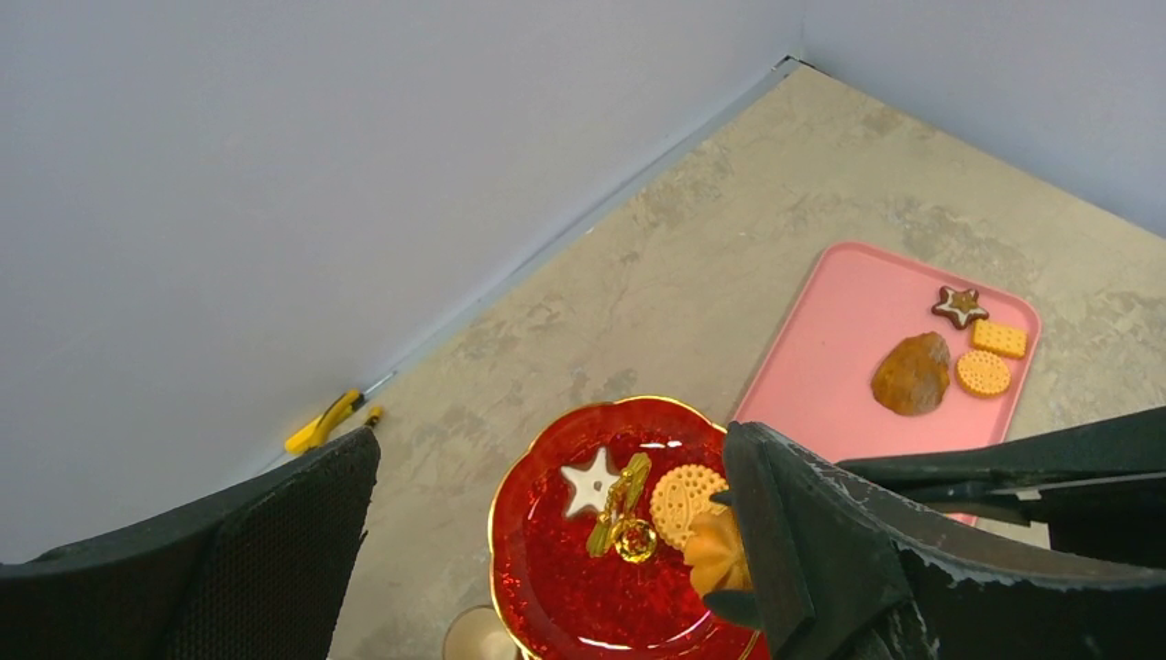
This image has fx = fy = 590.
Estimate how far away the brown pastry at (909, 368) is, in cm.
53.9
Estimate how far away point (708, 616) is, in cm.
30.3
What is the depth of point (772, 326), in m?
0.64
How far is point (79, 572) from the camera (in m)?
0.06
